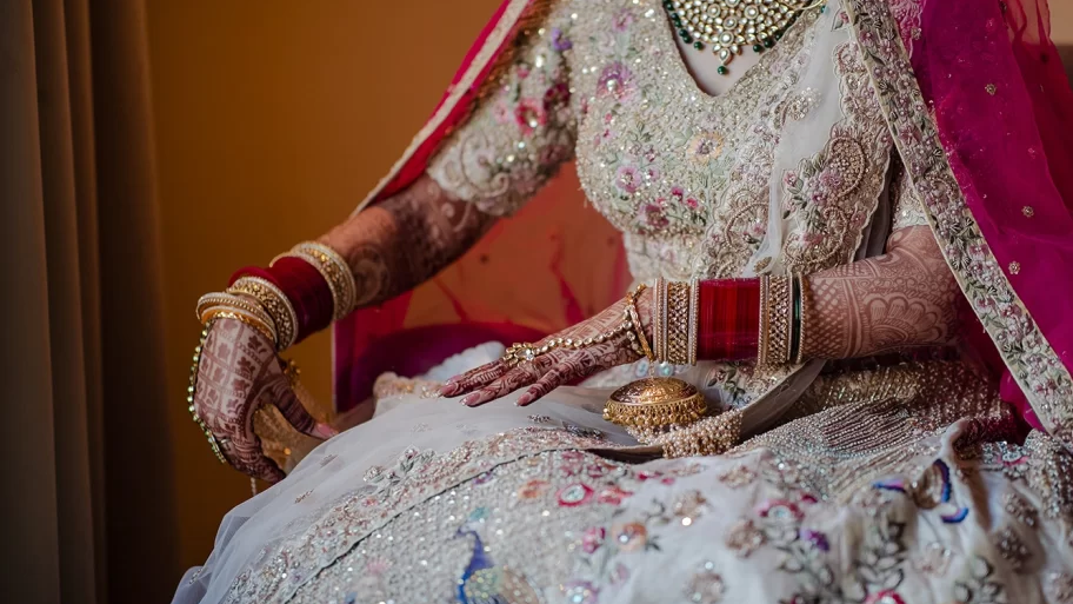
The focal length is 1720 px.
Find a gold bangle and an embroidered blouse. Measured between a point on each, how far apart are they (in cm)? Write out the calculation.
Gold bangle: pixel (773, 322), depth ~ 115.2 cm
Embroidered blouse: pixel (679, 130), depth ~ 125.5 cm
Gap in the image plane ~ 15.2 cm
Depth gap = 125.5 - 115.2 = 10.3 cm
Distance = sqrt(gap in the image plane**2 + depth gap**2) = sqrt(15.2**2 + 10.3**2) = 18.4 cm
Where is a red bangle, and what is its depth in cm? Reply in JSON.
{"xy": [298, 292], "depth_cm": 128.5}
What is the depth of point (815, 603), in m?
0.946
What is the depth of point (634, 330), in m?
1.158
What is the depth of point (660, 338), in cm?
115.0
